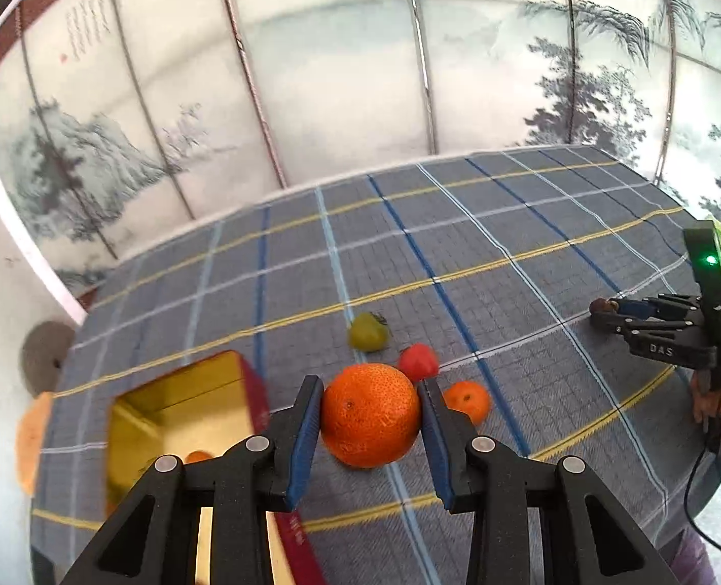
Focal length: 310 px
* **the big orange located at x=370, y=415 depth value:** 3.8 inches
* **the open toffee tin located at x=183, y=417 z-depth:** 10.8 inches
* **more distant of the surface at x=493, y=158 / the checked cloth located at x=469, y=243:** the surface at x=493, y=158
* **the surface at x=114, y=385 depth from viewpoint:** 12.6 inches
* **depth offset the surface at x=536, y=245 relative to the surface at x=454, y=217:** -2.9 inches
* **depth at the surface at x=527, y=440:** 8.0 inches
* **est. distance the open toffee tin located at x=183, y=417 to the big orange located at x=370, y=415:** 10.9 inches
